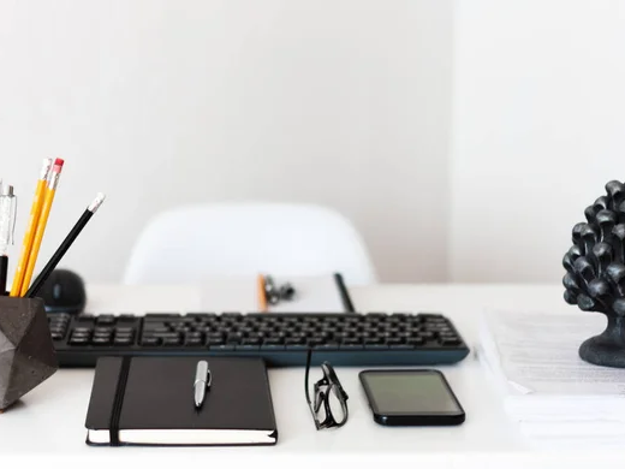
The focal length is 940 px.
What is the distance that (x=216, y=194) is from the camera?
242 cm

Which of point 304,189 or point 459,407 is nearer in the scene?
point 459,407

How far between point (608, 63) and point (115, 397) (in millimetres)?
1269

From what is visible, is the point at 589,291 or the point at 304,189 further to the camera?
the point at 304,189

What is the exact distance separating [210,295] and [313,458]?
2.04 feet

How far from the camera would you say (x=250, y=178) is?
7.96 feet

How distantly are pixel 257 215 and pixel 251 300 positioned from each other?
396 millimetres

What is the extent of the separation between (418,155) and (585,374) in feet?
5.30

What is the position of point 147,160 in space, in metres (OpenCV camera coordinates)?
(-0.42, -0.19, 2.38)

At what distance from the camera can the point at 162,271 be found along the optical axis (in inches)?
66.2

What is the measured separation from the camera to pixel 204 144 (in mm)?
2392

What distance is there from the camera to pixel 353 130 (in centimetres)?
245

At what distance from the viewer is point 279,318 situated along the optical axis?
45.1 inches

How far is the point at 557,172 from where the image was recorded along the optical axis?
6.67 ft

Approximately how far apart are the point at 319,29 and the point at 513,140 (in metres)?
0.57

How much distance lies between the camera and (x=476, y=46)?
2.39 meters

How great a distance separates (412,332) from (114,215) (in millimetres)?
1449

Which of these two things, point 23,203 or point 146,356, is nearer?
point 146,356

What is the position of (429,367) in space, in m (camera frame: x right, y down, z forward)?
(0.13, 0.15, 1.06)

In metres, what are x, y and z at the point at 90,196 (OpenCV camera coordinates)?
(-0.56, -0.10, 2.37)

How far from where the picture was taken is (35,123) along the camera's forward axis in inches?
91.5
